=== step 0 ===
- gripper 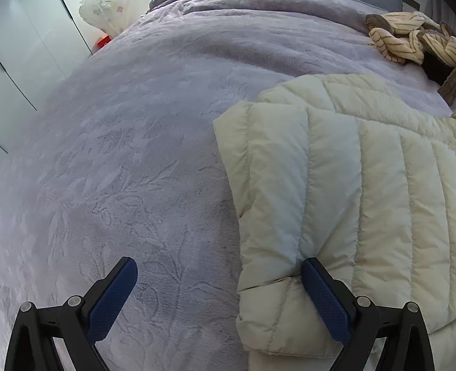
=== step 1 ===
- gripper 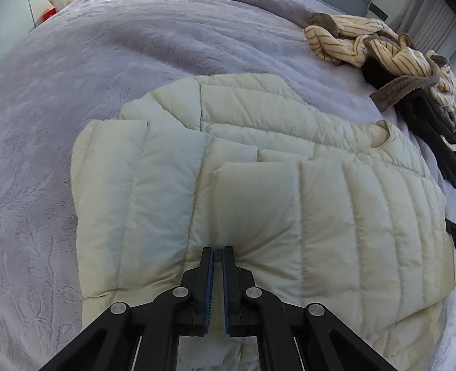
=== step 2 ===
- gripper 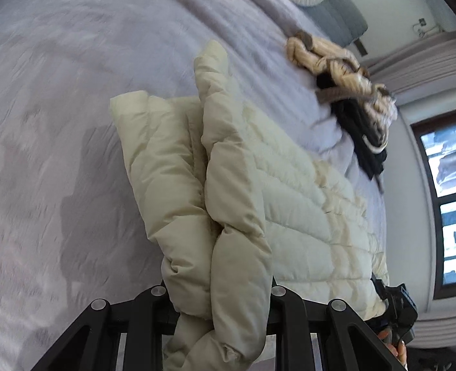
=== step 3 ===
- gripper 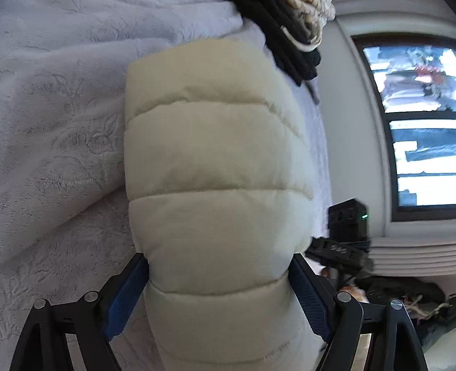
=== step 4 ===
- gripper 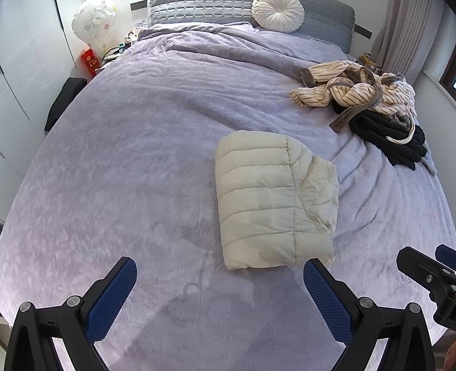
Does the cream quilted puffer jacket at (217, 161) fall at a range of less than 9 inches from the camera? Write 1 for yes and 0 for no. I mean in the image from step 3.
1
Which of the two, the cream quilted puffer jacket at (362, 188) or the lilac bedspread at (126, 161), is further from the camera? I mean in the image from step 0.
the lilac bedspread
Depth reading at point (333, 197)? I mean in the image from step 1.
5.2 inches
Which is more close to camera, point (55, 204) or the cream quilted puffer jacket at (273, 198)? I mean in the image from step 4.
the cream quilted puffer jacket at (273, 198)
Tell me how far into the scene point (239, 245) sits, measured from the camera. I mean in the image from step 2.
2.9 inches
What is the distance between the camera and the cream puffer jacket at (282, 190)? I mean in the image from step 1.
5.0 inches
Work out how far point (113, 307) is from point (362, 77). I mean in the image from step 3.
55.8 inches
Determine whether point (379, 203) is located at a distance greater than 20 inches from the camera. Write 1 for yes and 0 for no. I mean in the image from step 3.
1
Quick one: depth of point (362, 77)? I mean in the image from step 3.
35.3 inches
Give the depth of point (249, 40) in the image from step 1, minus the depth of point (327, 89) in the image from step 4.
-14.4 inches
